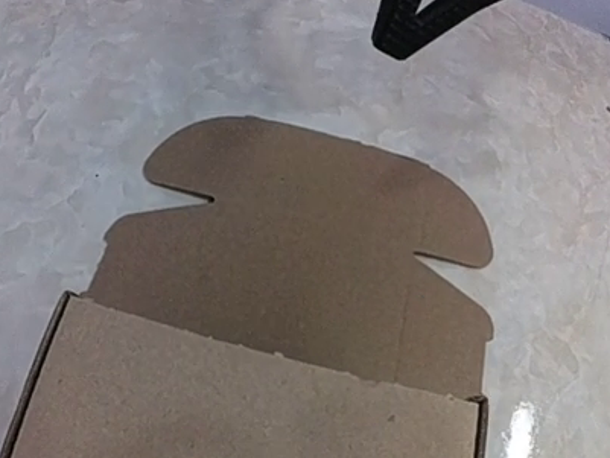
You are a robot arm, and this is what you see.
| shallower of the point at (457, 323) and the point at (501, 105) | the point at (457, 323) |
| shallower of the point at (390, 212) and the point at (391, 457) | the point at (391, 457) |
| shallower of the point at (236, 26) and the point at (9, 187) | the point at (9, 187) |
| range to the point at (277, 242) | 0.260 m |
